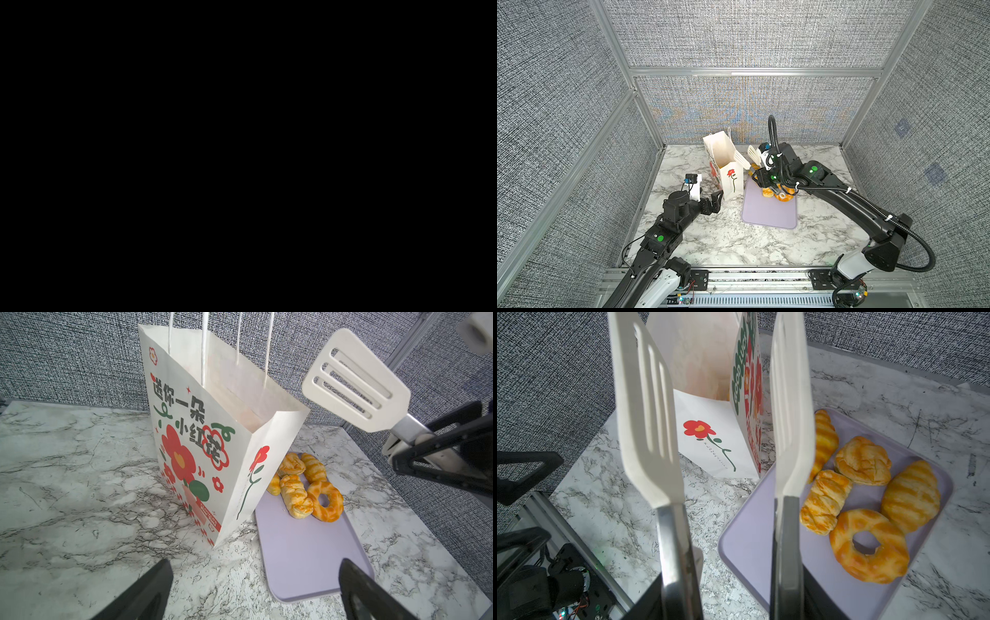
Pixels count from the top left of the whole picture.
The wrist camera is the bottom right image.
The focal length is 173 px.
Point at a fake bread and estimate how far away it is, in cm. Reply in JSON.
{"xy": [862, 461], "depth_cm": 30.6}
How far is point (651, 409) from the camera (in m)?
0.073
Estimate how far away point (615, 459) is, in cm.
48.3
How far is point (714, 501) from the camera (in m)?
0.388
